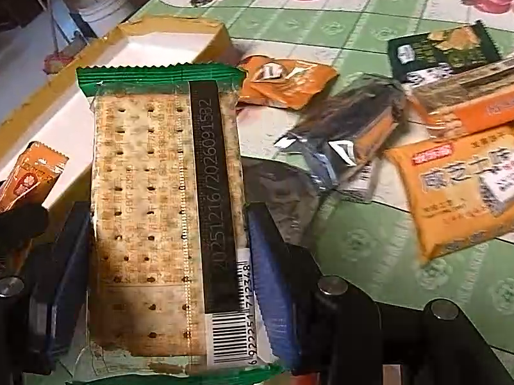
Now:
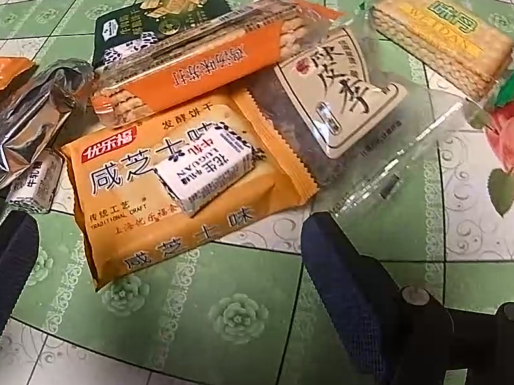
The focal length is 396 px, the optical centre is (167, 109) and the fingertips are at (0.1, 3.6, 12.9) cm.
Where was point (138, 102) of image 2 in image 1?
[458, 123]
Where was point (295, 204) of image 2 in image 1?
out of view
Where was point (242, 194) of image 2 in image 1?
out of view
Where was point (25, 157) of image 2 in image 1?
[364, 156]
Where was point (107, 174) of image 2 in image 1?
[434, 177]
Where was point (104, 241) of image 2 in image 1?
[434, 228]
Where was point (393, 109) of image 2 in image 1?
out of view
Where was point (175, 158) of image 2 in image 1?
[494, 171]
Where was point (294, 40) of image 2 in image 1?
out of view
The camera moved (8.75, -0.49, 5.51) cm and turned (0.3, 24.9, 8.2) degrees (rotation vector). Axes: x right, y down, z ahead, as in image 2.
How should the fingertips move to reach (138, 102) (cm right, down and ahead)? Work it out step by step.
In image 1: (458, 123)
Lens distortion: too large to triangulate
Estimated depth ≈ 17.8 cm
Right of the camera = (x − centre x) × depth ÷ focal length = (138 − 167) × 17.8 ÷ 396 = -1.3 cm
Down from the camera = (y − centre y) × depth ÷ focal length = (102 − 109) × 17.8 ÷ 396 = -0.3 cm
From the fingertips = (right, down, depth) − fingertips = (-1.3, -0.3, 17.8) − (0.1, 3.6, 12.9) = (-1.4, -3.9, 4.9) cm
Would closing now pinch that exact spot? no
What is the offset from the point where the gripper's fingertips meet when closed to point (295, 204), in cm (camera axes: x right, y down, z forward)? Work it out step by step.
In image 1: out of view, so can't triangulate
Estimated depth ≈ 15.0 cm
Right of the camera ≈ 5.2 cm
Down from the camera ≈ 3.8 cm
From the fingertips = (right, down, depth) − fingertips = (5.2, 3.8, 15.0) − (0.1, 3.6, 12.9) = (5.1, 0.2, 2.1) cm
Would closing now pinch that exact spot? no
